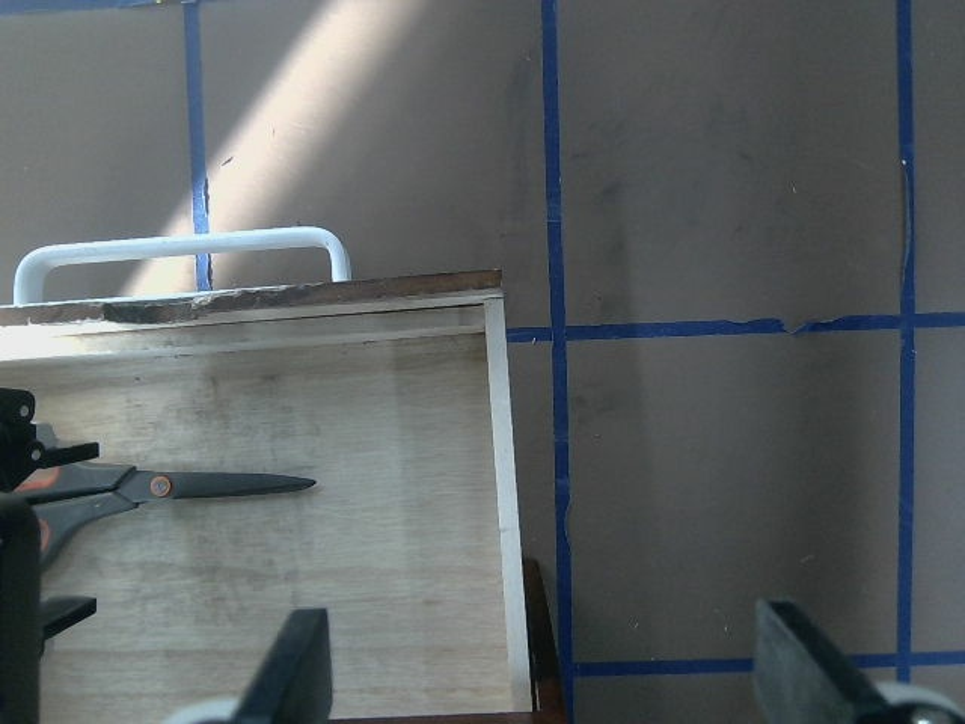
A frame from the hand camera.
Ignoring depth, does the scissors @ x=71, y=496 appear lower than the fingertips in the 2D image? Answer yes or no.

No.

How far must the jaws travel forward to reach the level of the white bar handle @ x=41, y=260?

18.9 cm or so.

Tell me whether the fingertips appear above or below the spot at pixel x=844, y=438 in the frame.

In the frame, the fingertips are below the spot at pixel x=844, y=438.

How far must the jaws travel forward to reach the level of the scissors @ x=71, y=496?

19.6 cm or so.

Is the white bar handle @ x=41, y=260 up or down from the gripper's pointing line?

The gripper should go up.

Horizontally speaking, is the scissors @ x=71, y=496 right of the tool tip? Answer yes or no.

no

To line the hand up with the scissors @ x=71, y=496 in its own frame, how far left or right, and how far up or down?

Move the gripper 22.8 cm to the left and 3.1 cm down.

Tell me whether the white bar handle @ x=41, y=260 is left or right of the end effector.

My answer: left.

